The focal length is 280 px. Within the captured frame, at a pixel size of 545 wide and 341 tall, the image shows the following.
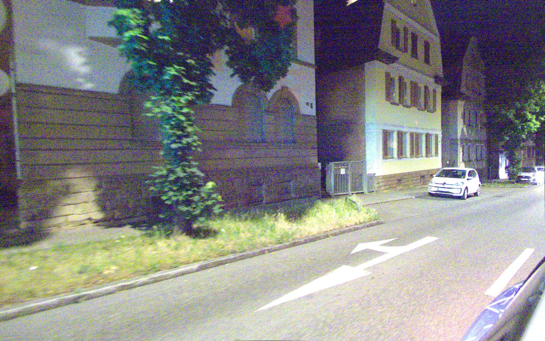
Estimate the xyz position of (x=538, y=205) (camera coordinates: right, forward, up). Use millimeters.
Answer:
(10472, 10946, -1426)

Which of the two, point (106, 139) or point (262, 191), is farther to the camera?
point (262, 191)

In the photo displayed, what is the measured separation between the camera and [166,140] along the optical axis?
15.4 ft

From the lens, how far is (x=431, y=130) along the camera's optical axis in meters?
19.3

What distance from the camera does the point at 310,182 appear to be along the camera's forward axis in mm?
11309

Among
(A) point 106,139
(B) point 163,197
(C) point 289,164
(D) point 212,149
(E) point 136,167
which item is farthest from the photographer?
(C) point 289,164

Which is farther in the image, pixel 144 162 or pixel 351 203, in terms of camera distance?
pixel 351 203

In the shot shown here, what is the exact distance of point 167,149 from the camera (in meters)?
4.98

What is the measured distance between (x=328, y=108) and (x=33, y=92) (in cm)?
1417

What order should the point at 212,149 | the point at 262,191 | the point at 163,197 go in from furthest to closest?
the point at 262,191 > the point at 212,149 > the point at 163,197

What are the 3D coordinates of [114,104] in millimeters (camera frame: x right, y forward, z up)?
(-3726, 6785, 1440)

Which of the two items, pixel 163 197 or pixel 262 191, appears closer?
pixel 163 197

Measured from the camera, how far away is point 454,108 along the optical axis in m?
23.4

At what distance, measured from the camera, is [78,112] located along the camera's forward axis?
6301 millimetres

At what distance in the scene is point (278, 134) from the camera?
10492 mm

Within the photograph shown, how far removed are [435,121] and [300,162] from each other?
13.9m

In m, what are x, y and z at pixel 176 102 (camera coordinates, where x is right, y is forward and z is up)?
(-1.57, 4.79, 1.06)

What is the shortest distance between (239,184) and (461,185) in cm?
1090

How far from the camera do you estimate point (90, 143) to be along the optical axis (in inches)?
255

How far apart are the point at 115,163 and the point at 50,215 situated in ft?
5.41

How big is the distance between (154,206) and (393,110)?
45.0 ft

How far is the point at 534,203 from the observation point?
11450 millimetres

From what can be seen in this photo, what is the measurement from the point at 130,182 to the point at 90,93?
216 cm
